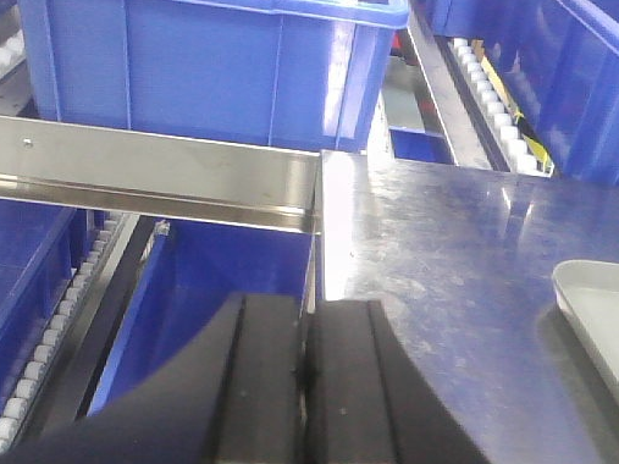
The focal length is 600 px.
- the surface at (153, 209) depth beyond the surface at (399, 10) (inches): 5.0
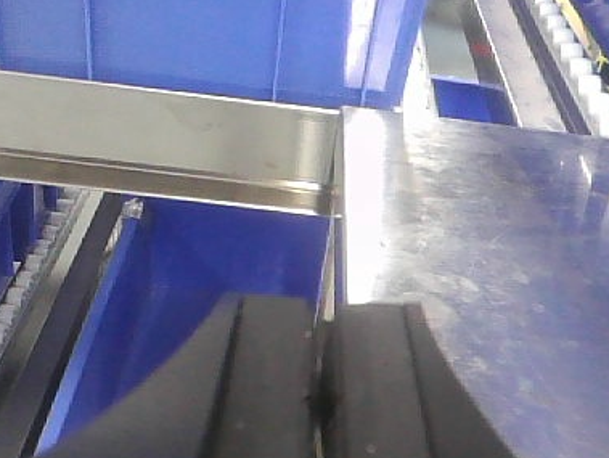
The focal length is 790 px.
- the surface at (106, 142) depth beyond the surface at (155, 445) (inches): 20.9
